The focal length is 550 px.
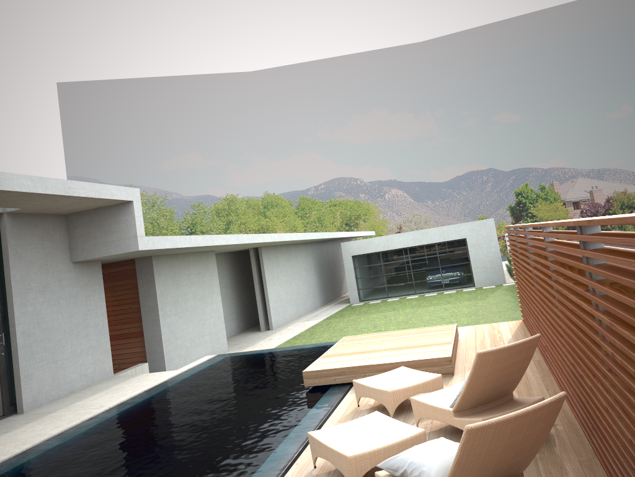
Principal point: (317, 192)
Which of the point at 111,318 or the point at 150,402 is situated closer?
the point at 150,402

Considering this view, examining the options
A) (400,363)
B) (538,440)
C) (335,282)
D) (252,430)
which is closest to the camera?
(538,440)

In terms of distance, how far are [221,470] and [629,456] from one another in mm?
3431

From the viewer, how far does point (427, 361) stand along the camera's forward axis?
7009 millimetres

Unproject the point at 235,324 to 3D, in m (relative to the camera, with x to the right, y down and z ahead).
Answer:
(-2.98, 4.82, 20.04)

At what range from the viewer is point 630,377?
104 inches

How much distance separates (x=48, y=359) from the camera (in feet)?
31.0

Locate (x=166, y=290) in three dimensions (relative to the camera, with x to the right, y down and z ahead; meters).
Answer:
(-3.69, 2.39, 13.38)

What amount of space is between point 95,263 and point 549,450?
9.28 meters

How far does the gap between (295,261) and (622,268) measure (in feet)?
68.4

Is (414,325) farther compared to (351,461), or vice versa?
(414,325)

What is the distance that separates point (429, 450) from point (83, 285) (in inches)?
349

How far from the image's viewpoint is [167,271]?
13587 mm

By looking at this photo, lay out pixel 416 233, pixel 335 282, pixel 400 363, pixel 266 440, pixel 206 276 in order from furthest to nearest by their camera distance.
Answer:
1. pixel 335 282
2. pixel 416 233
3. pixel 206 276
4. pixel 400 363
5. pixel 266 440

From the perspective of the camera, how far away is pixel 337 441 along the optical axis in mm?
4408

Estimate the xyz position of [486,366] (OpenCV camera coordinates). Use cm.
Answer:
(137, 140, 444)

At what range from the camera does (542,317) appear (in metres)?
6.09

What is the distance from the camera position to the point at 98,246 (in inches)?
404

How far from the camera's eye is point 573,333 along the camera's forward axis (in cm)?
419

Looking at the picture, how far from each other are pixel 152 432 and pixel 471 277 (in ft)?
62.7

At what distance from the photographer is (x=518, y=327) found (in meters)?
9.40

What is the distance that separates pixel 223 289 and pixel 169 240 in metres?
8.86

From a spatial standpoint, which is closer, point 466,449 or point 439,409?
point 466,449
